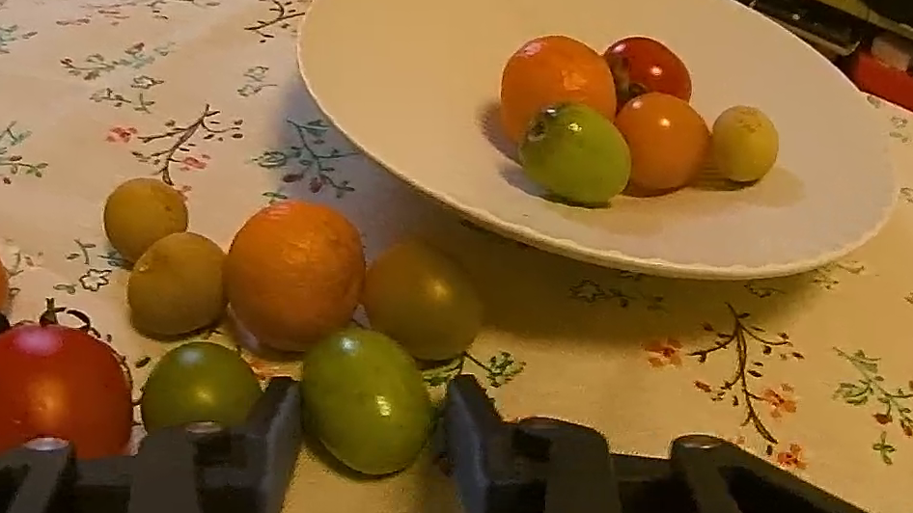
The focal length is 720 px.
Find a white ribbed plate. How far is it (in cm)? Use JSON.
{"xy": [406, 42], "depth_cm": 25.5}
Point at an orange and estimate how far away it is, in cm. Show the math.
Position in the image: (293, 264)
Opposite edges: (281, 349), (306, 202)
Apparent size = √((306 − 281)² + (349 − 202)²) = 149 px
Physical size ≈ 3.6 cm
Distance = focal length × physical size / apparent size = 720 × 3.6 / 149 = 17.4 cm
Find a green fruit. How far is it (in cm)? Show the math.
Position in the image: (364, 391)
Opposite edges: (315, 345), (417, 456)
Apparent size = √((417 − 315)² + (456 − 345)²) = 151 px
Physical size ≈ 3.2 cm
Distance = focal length × physical size / apparent size = 720 × 3.2 / 151 = 15.3 cm
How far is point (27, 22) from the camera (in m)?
0.33
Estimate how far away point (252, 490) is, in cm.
9.9
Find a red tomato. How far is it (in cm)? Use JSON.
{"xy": [47, 377], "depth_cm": 13.3}
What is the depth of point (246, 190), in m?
0.23
